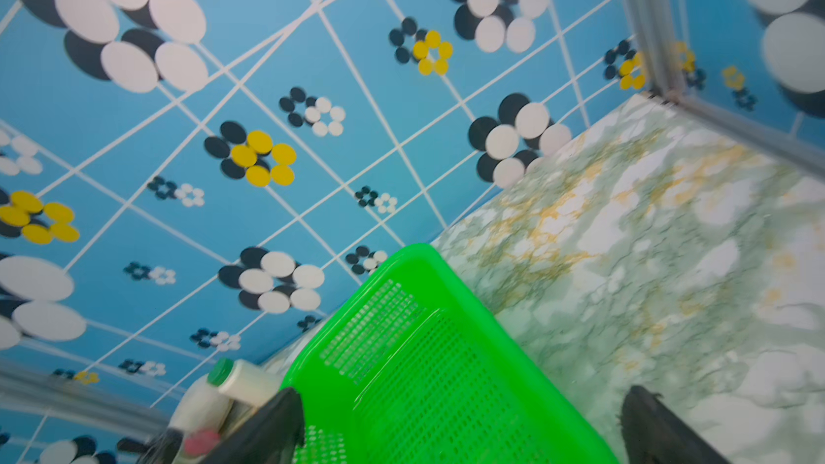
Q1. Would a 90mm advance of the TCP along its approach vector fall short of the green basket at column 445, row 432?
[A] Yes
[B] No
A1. A

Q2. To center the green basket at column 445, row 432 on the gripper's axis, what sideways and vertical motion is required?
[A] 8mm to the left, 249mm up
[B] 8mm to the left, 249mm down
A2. B

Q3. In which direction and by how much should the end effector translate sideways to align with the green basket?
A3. 8mm to the left.

